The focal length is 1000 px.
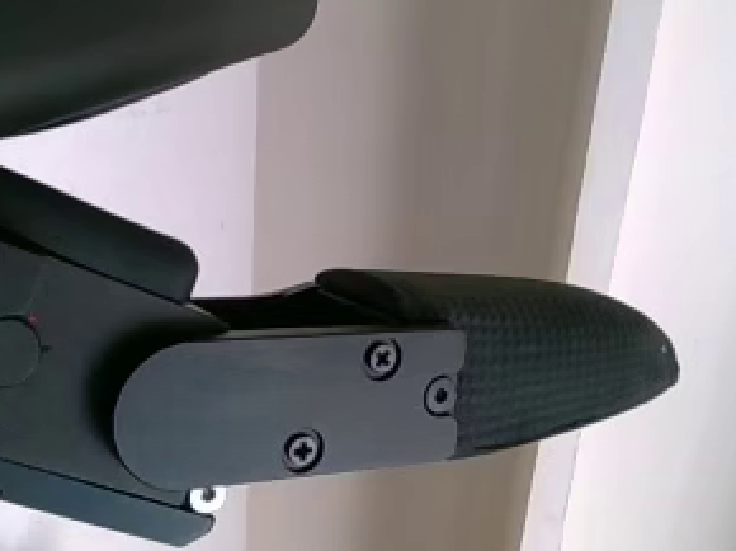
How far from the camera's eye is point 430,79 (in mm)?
698

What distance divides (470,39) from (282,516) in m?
0.442

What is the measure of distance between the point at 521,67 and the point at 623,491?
1.169 feet

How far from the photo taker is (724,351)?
0.764m

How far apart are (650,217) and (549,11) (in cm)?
16.1

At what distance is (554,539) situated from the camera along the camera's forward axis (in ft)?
2.613

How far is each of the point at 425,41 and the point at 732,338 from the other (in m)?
0.310

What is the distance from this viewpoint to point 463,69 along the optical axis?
0.689m

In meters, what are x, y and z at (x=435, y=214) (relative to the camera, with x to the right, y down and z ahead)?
(0.047, -0.045, 0.743)

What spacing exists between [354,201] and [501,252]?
114mm

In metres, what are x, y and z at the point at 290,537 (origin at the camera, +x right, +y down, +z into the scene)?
(-0.069, 0.231, 0.886)

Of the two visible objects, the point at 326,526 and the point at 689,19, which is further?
the point at 326,526

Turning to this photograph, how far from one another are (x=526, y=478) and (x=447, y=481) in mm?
79

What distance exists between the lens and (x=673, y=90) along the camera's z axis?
0.671m

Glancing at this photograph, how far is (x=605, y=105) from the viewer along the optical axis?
628mm

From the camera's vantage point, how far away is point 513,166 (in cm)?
71.0

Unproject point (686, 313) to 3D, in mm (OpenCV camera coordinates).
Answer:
(224, 27, 749)

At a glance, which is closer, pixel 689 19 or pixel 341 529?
pixel 689 19

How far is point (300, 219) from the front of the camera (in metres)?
0.775

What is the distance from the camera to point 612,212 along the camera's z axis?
0.668 m
